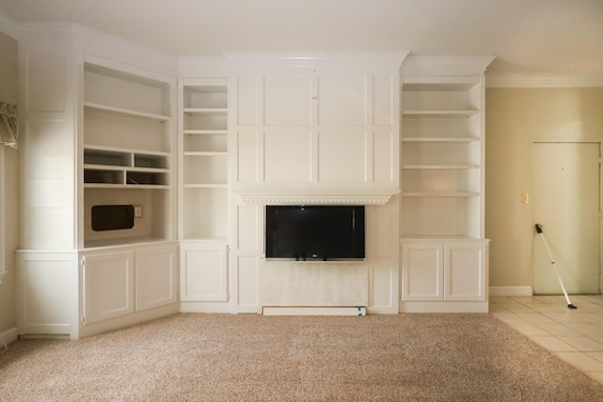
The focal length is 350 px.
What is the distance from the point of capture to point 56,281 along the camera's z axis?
3226mm

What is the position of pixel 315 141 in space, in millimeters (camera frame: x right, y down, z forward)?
(150, -659, 3913)

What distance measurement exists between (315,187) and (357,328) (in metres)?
1.53

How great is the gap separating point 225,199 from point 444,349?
2.83 m

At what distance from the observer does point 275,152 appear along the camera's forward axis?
155 inches

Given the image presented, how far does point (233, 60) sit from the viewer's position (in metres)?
3.90

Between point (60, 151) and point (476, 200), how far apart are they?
444 centimetres

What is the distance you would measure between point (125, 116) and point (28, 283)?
191 centimetres

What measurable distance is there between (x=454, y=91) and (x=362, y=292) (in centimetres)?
273

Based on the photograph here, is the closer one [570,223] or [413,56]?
[413,56]

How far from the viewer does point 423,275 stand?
4.00 m

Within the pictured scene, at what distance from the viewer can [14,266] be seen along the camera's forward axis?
10.4ft

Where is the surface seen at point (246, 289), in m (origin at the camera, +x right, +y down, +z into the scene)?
(-0.62, 1.00, 3.96)

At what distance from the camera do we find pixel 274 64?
3.92m

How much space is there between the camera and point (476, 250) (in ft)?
13.2

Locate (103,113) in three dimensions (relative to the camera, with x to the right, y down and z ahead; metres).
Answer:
(-2.11, -0.94, 3.74)

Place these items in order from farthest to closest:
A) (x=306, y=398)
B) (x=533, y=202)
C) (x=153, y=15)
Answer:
(x=533, y=202) → (x=153, y=15) → (x=306, y=398)

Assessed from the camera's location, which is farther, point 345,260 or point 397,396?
point 345,260

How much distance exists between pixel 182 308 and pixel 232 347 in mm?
1201

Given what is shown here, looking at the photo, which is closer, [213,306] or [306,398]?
[306,398]

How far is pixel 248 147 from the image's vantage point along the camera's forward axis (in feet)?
12.9

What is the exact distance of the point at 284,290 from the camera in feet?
12.8

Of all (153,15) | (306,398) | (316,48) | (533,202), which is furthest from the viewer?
(533,202)
